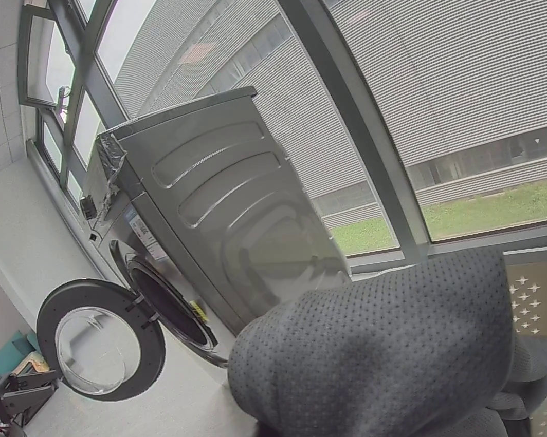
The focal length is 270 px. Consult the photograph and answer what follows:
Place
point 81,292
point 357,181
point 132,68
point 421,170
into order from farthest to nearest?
1. point 132,68
2. point 357,181
3. point 421,170
4. point 81,292

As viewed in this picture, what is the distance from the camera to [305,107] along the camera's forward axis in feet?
3.238

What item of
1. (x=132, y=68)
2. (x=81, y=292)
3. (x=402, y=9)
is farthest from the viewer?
(x=132, y=68)

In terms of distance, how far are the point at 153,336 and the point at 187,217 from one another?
0.578m

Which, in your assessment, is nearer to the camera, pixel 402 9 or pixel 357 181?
pixel 402 9

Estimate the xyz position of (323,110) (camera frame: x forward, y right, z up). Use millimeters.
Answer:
(948, 177, 406)

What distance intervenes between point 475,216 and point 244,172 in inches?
33.44

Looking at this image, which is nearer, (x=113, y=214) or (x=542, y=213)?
(x=113, y=214)

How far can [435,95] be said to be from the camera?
2.374ft

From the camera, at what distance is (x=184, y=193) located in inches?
19.08

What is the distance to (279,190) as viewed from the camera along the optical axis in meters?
0.645

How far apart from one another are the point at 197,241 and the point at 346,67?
69.9cm

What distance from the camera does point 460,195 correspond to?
32.57 inches

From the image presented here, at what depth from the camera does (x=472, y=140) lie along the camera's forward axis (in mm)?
718

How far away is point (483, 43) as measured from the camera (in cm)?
55.5

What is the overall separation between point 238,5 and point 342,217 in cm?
99.4

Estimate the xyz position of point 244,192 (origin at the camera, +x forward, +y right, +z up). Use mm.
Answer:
(578, -62, 56)

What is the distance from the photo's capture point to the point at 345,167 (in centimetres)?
102.1

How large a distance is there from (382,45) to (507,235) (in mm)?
797

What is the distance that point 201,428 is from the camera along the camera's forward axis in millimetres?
823

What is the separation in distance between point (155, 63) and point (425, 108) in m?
1.392

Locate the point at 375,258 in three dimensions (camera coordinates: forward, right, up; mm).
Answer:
(1135, 456, -179)

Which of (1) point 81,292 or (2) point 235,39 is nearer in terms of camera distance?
(1) point 81,292
